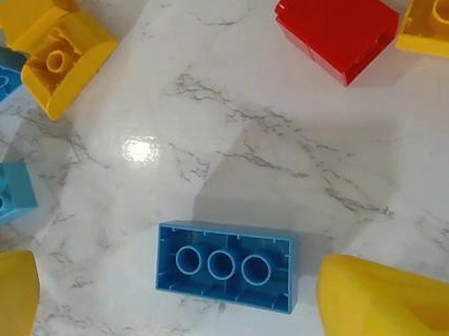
With y growing downward, would a filter keeping objects whose y is smaller than the y of the red lego at pixel (337,21) keep the blue lego at pixel (237,264)?
[a] yes
[b] no
=> b
Interpolating halfway from the blue lego at pixel (237,264) toward the red lego at pixel (337,21), is the new point to the left or right of where you started?
[a] right
[b] left
=> a
If the next step is backing off from the red lego at pixel (337,21), which way, left or right in the camera image, should the gripper head?
[a] left
[b] right
=> a
